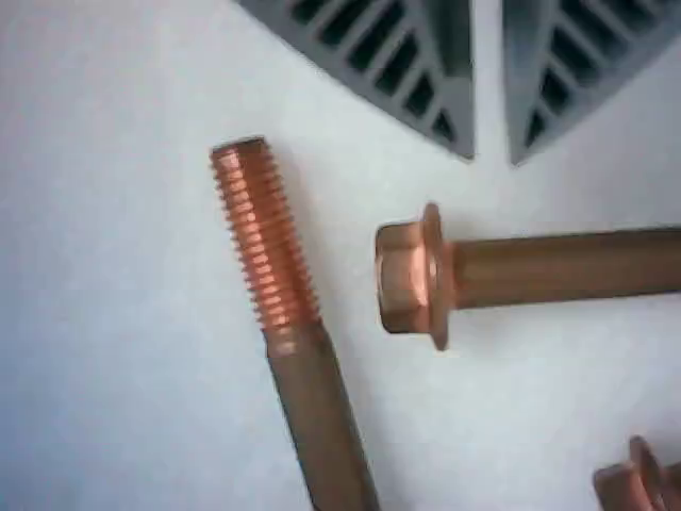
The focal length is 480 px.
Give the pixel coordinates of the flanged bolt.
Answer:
(532, 272)

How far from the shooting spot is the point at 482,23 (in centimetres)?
20.8

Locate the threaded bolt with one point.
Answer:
[289,351]

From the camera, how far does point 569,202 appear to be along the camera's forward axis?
7.45 inches
